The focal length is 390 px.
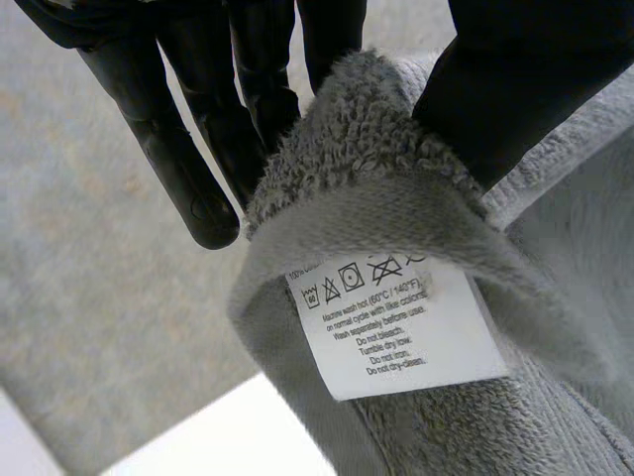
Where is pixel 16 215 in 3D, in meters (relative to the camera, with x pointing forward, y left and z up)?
(0.593, 0.465, 0.039)

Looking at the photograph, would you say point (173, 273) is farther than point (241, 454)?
Yes

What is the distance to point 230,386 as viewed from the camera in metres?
0.72

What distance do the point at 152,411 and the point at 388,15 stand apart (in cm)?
88.4

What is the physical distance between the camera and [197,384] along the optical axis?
2.311ft

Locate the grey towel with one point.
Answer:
(376, 169)

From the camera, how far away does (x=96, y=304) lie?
2.095 ft

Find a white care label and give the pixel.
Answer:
(391, 321)

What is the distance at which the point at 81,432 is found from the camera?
25.23 inches

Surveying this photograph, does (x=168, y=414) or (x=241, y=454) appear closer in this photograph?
(x=241, y=454)

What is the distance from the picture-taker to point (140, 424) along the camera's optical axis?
674 mm

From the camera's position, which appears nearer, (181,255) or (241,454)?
(241,454)

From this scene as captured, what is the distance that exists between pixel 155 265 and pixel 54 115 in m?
0.28

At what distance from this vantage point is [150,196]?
65.5 cm

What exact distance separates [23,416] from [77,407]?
0.243ft

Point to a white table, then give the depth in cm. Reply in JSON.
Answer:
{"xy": [239, 436], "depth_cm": 58.3}

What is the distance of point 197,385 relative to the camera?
2.312 feet

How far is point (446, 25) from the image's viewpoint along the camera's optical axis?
33.08 inches

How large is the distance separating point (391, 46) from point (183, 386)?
0.78 metres

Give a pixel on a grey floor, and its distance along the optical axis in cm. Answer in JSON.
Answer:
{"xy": [100, 279], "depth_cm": 63.8}

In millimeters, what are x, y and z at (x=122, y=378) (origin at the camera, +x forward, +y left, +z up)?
(658, 334, -234)
